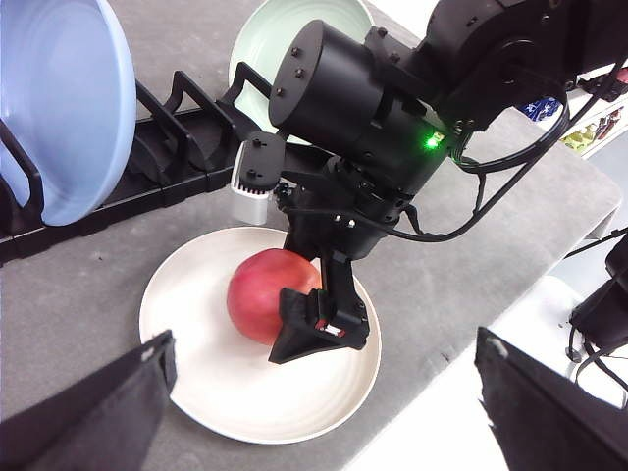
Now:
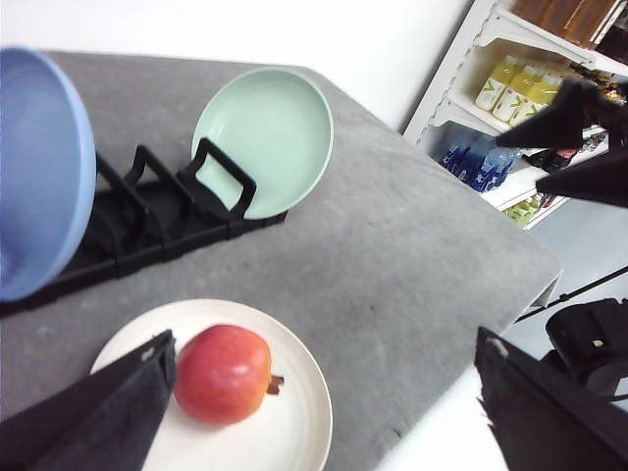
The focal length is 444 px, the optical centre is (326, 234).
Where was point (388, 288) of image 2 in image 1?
[434, 218]
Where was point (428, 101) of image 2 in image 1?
hidden
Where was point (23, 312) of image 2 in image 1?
[76, 238]
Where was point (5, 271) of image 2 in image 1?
[55, 198]
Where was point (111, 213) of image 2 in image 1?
[153, 143]
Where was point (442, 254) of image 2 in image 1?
[492, 184]
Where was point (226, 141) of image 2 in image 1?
[263, 65]
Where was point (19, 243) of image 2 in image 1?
[67, 171]
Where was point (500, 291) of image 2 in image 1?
[555, 222]
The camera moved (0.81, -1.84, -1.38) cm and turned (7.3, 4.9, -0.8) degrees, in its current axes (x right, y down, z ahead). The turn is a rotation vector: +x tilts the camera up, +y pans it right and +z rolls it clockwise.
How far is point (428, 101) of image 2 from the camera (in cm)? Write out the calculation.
In image 1: hidden, so can't triangulate
Estimated depth ≈ 178.9 cm
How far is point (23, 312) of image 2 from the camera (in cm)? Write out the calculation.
In image 1: (76, 238)
Lens distortion: small
Without the rotation = (76, 238) rotated by (-7.3, -4.9, 0.8) degrees = (20, 293)
Disparity in y = 293 − 312 = -19 px
Pixels from centre = 293 − 234 = 59 px
Depth = (focal length × move down − pixels from centre × move ahead) / disparity = (444 × (-1.84) − 59 × (-1.38)) / (-19) = (-816.96 − (-81.42)) / (-19) = -735.54 / (-19) = 38.7 cm
